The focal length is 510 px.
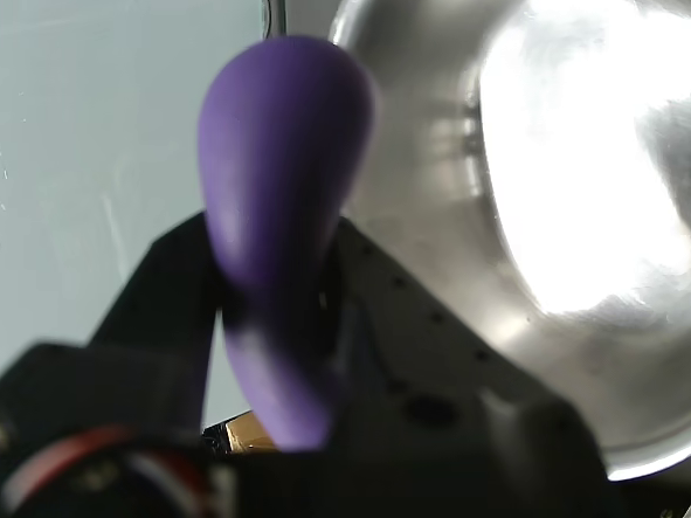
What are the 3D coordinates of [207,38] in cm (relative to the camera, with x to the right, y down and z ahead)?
(-11.7, -19.1, 38.8)

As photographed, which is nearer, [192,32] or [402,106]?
[402,106]

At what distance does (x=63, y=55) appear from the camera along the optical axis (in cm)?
31.8

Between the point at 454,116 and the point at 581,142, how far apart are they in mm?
69

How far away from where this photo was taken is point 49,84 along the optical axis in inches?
12.61

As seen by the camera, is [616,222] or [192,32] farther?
[192,32]

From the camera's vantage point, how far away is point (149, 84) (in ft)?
1.220

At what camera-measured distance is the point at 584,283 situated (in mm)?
234

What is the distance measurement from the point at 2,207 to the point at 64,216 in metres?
0.058

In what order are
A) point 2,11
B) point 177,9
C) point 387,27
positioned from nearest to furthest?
point 387,27, point 2,11, point 177,9

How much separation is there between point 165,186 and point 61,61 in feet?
0.484

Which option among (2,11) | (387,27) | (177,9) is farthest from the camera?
(177,9)

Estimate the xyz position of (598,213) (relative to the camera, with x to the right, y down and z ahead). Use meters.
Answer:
(0.126, -0.022, 0.224)

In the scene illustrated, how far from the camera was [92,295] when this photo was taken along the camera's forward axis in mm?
397

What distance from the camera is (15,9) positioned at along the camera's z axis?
10.92 inches

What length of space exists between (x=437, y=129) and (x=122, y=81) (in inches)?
10.41

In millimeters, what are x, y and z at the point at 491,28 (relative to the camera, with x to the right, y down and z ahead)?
(74, -115, 222)

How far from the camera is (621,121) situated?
0.661 feet

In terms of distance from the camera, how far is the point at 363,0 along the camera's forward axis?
0.183 meters

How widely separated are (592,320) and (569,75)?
123 millimetres

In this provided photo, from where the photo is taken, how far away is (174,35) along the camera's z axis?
370mm

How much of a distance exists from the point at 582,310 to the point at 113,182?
0.357 meters
